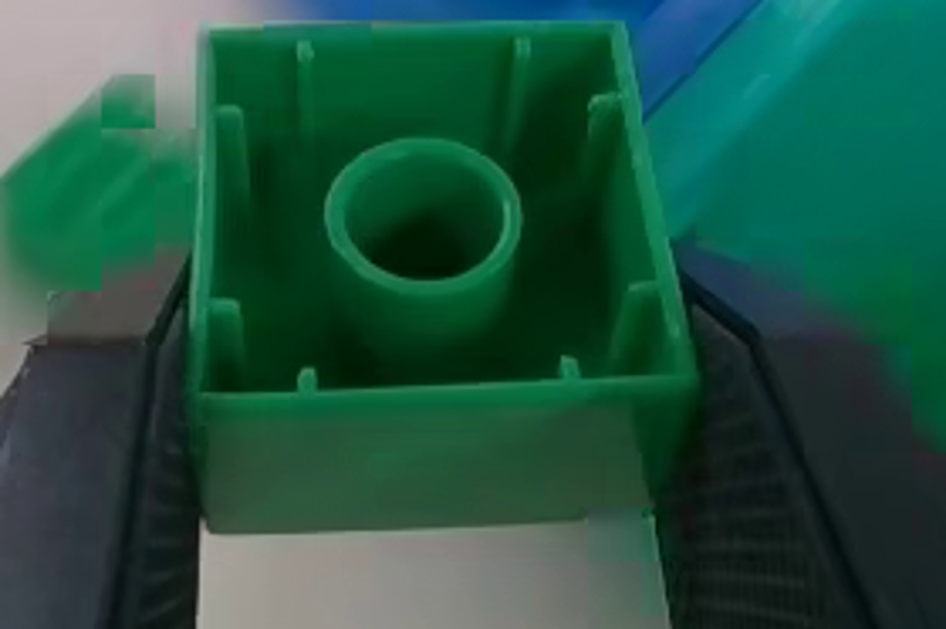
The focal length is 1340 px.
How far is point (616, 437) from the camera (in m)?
0.083
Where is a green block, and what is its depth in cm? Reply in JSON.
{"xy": [366, 393], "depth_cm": 8.0}
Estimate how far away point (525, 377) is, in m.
0.096
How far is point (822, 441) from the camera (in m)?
0.069
